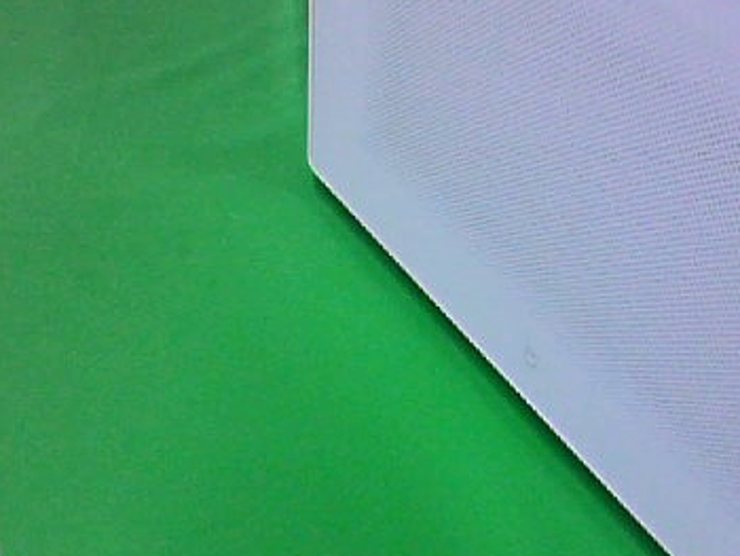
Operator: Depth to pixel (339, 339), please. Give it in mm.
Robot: Roughly 457 mm
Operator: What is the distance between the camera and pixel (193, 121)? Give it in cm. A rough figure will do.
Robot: Roughly 55 cm
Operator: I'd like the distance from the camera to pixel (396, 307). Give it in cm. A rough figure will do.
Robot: Roughly 47 cm
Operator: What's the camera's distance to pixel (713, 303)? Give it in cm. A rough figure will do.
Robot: Roughly 30 cm
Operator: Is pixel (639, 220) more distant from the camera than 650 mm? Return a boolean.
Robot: False
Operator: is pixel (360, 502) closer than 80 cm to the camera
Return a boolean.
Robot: True
